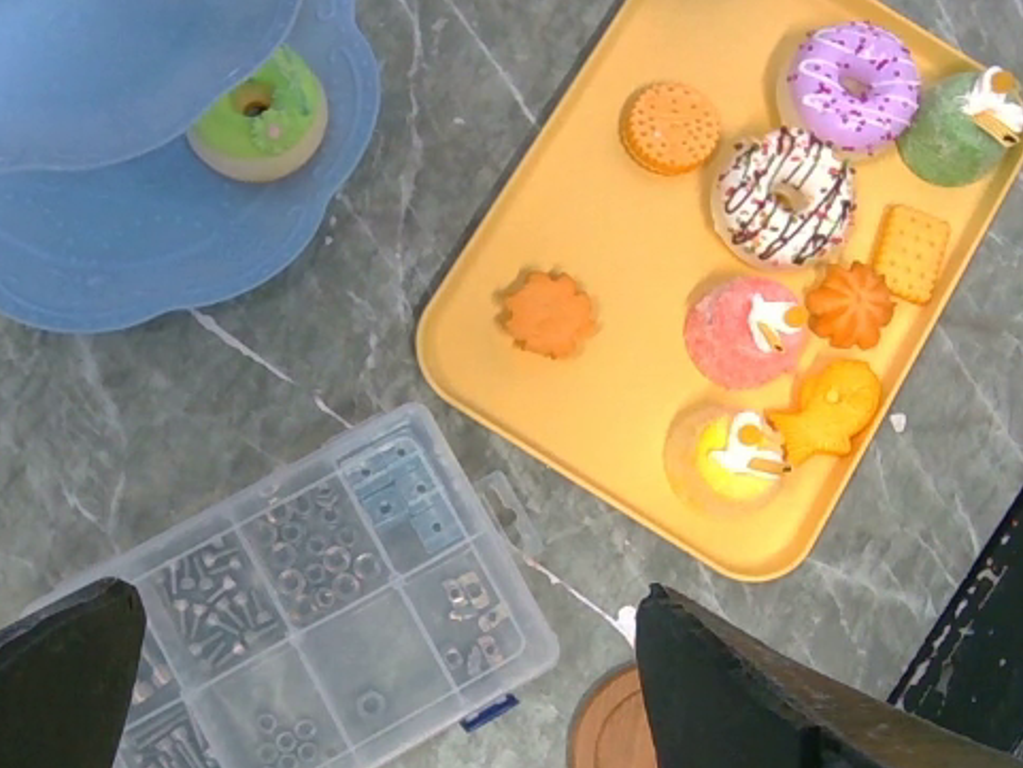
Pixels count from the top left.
Ignore everything else; how wide is the purple doughnut near (851, 54)? (in inches)
2.6
